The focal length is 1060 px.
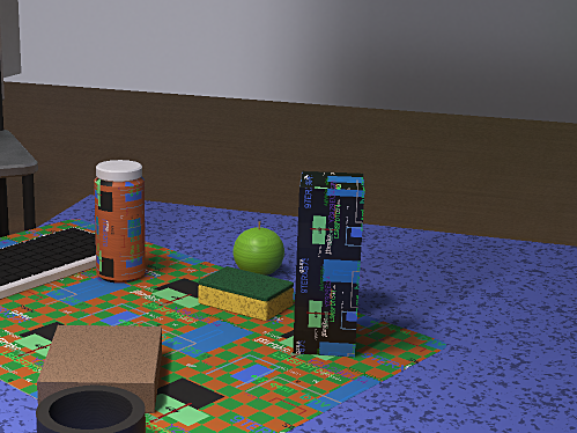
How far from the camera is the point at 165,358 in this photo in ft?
3.857

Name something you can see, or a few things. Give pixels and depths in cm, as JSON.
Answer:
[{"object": "box", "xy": [327, 263], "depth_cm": 116.8}]

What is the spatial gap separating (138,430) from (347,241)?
340mm

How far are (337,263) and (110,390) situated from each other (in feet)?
1.002

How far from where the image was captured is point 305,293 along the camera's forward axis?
46.43 inches

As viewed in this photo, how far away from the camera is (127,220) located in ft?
4.480

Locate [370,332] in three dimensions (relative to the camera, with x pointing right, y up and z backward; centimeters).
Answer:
(9.7, -13.8, -126.8)

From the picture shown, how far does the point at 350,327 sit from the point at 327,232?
114 mm

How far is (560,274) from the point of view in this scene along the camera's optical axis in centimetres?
148.9

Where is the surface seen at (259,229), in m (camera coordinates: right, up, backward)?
(-0.039, -0.018, -1.426)

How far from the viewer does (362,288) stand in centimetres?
140.9

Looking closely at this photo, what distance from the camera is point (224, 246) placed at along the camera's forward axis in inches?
61.29

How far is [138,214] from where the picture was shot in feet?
4.509

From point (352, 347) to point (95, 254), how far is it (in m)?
0.435

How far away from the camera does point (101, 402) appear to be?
3.249ft
